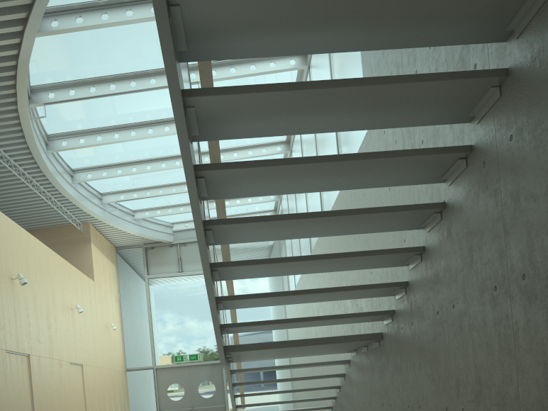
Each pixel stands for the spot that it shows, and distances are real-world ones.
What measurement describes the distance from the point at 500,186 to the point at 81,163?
10.8 m

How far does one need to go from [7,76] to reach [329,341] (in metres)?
5.57

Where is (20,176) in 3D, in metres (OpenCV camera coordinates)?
(-4.55, -0.49, 11.47)

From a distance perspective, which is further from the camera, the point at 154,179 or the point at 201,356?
the point at 201,356

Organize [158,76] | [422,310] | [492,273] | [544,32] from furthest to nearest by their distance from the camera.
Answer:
[158,76] > [422,310] > [492,273] > [544,32]

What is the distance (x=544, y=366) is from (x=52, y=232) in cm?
1381

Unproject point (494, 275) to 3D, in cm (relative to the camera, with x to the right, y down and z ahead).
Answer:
(115, 35, 318)

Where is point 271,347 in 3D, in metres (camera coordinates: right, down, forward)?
(-0.02, 1.29, 5.55)

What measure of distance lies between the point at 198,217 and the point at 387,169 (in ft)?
3.67

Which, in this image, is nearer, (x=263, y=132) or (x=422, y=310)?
(x=263, y=132)

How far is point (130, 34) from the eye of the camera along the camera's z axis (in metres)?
8.90

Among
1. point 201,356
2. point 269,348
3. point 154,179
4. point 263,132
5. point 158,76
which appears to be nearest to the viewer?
point 263,132

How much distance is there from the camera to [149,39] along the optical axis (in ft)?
29.8

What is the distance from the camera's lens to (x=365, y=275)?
634 cm

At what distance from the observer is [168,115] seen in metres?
11.4

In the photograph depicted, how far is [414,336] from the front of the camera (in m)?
4.61

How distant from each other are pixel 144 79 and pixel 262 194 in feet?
21.5

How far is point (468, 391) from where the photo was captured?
138 inches

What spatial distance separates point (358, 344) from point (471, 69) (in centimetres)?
310

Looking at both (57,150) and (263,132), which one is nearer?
(263,132)

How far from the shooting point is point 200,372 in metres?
16.8

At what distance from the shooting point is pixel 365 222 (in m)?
4.08

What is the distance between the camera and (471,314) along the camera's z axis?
3472mm
